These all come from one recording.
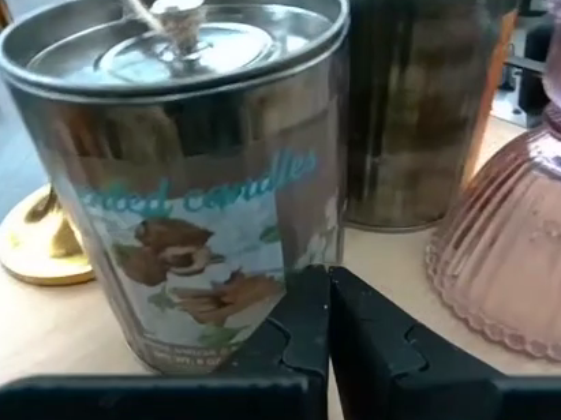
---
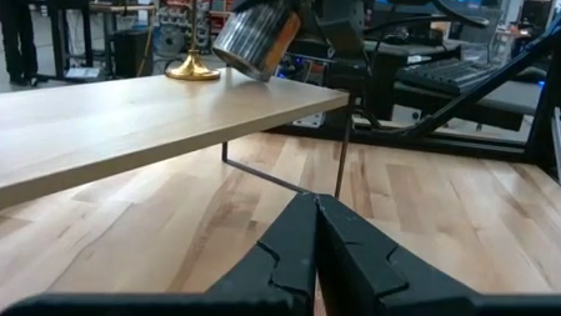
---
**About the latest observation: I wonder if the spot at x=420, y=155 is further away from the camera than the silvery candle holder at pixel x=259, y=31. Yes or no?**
yes

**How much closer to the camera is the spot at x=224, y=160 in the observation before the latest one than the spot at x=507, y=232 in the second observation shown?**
14.0 in

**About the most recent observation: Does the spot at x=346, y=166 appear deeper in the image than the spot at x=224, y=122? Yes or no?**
yes

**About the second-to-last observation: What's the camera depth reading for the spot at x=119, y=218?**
3.6 in

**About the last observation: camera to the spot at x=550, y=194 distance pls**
21.3 in

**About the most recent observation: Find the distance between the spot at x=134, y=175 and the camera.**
18.9 in

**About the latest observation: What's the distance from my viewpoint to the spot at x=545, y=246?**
16.5 in

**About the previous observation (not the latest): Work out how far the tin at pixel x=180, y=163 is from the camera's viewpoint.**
3.2 in

